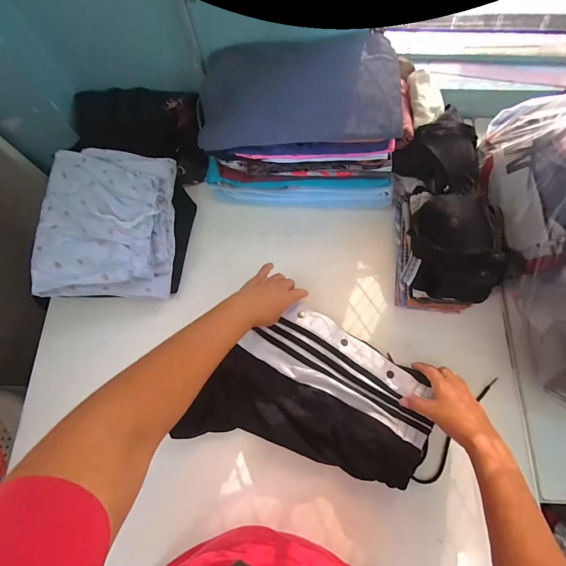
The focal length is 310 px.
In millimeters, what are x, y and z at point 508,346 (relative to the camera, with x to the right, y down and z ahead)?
(365, 102, 505)

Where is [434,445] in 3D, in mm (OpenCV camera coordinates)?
(223, 240, 459)

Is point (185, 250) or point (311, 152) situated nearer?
point (311, 152)

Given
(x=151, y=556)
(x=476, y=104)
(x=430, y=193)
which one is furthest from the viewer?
(x=476, y=104)

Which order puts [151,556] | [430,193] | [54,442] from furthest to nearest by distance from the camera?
[430,193], [151,556], [54,442]

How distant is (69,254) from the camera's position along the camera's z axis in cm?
47.8

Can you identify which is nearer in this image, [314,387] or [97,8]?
[314,387]

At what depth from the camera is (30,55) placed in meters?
0.496

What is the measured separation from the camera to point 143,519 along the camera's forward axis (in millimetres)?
443

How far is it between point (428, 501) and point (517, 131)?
22.18 inches

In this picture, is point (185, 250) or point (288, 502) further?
point (185, 250)

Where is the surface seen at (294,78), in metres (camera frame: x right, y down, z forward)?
(0.018, -0.309, 0.472)

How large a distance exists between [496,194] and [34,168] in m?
0.843

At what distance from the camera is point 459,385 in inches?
16.45

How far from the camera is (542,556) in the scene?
26.8cm

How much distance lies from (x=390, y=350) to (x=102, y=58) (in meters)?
0.778

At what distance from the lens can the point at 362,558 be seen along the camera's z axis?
1.425ft

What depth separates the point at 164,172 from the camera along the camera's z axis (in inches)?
21.07

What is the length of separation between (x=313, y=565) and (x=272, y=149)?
0.539m

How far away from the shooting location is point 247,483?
0.462m

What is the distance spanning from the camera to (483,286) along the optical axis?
440 mm

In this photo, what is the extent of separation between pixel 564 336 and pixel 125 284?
0.614 m

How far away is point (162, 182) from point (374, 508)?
2.003 feet
